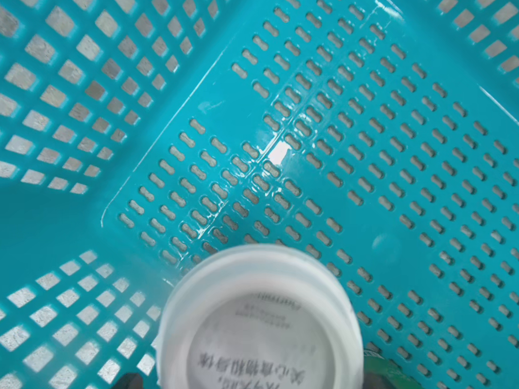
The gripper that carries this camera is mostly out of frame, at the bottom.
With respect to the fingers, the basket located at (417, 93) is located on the right.
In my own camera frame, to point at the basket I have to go up.
